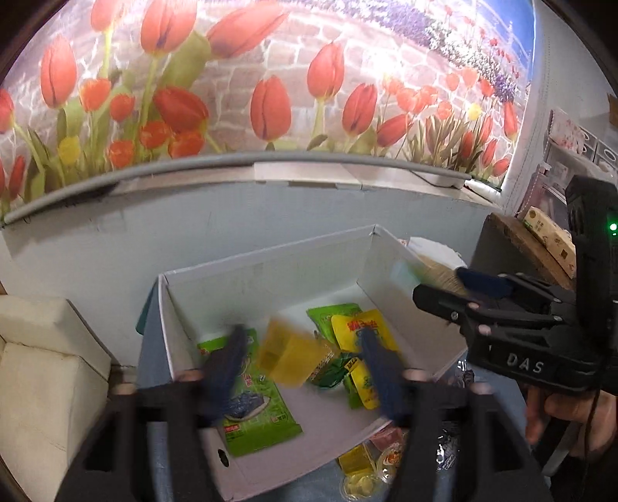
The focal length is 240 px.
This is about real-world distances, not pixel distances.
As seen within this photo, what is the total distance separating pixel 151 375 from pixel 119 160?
30.8 centimetres

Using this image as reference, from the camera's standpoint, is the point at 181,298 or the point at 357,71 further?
the point at 357,71

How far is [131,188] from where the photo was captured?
1.054 feet

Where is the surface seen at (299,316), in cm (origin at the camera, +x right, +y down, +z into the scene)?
(-0.9, 7.0, 33.3)

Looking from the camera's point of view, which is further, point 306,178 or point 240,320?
point 306,178

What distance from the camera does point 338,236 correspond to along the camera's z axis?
0.30m

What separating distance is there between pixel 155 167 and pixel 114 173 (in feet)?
0.23

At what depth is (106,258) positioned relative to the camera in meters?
0.38

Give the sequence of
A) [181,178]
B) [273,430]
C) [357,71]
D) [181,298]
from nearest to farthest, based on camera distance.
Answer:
[273,430], [181,298], [357,71], [181,178]

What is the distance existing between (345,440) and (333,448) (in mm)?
17

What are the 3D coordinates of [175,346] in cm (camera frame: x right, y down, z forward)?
(-11.3, 6.9, 17.8)

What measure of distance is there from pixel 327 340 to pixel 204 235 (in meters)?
0.29

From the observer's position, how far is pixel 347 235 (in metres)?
0.30

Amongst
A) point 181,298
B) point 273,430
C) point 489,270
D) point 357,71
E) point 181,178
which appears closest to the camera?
point 273,430

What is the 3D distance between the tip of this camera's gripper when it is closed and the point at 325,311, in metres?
0.21

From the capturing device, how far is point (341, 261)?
0.33 m

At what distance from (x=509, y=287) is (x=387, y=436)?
0.19 m

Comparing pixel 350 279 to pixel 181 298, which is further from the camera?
pixel 350 279

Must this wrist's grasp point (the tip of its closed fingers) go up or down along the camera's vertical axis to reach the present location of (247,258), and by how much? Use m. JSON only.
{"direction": "up", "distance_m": 0.044}

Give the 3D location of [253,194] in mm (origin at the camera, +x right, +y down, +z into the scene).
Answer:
(-88, -125, 388)

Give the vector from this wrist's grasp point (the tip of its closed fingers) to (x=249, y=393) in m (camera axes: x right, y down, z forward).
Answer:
(-0.060, 0.102, 0.097)

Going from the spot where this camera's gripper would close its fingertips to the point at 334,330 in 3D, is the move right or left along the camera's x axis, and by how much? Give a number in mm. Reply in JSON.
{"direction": "right", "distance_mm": 36}

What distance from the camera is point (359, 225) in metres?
0.48

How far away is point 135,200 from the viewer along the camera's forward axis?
0.33 m

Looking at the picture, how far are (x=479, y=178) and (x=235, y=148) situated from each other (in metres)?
0.65

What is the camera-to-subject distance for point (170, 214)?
36.8 cm

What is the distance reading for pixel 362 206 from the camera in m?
0.45
